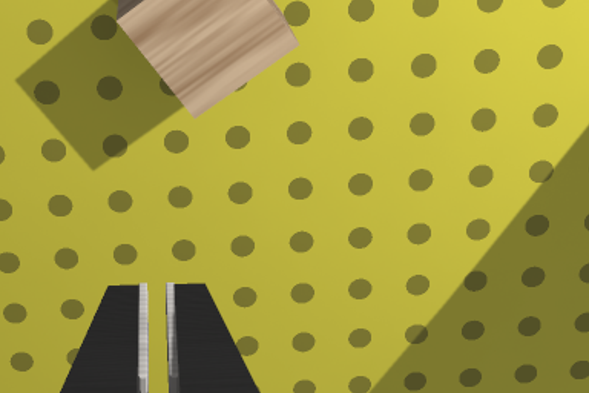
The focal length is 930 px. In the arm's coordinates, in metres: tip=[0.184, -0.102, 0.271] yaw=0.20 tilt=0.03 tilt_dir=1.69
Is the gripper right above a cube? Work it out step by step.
Cube: at (204, 20)
Where the gripper would land: (150, 30)
Gap right in the picture ≈ 0.017 m
Gap up in the picture ≈ 0.015 m
Picture right, in the arm's axes = (cos(yaw), sin(yaw)) = (cos(0.20), sin(0.20)) = (0.980, 0.199)
Picture up, in the arm's axes = (-sin(yaw), cos(yaw)) = (-0.199, 0.980)
Move = gap right · picture right + gap up · picture up = 0.017 · (0.980, 0.199) + 0.015 · (-0.199, 0.980) = (0.014, 0.018) m
Target = tip + move = (0.184, -0.102) + (0.014, 0.018) = (0.198, -0.084) m
Distance to move = √(0.014² + 0.018²) = 0.023 m
Lined up (within 0.02 m)? 0.023 ≥ 0.02, so no
